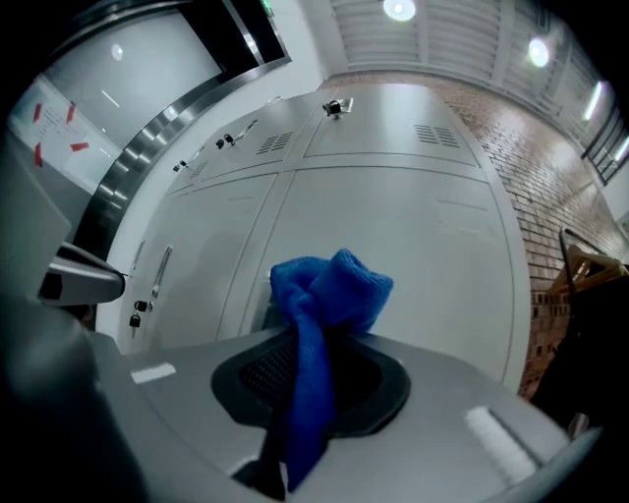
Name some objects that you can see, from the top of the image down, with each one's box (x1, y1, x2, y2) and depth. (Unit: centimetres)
1. gray metal cabinet: [209, 91, 329, 177]; 29.1 cm
2. gray metal cabinet: [167, 112, 257, 195]; 35.7 cm
3. gray metal cabinet: [143, 175, 274, 350]; 20.9 cm

